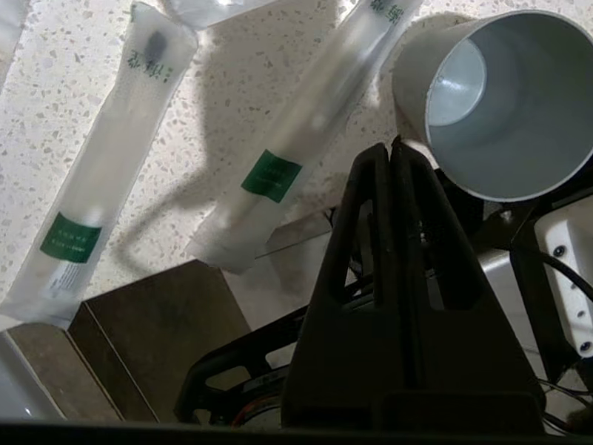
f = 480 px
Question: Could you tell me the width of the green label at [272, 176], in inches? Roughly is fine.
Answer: 1 in

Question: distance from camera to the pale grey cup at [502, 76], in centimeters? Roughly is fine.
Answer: 28 cm

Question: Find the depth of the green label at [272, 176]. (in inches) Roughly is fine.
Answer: 12 in

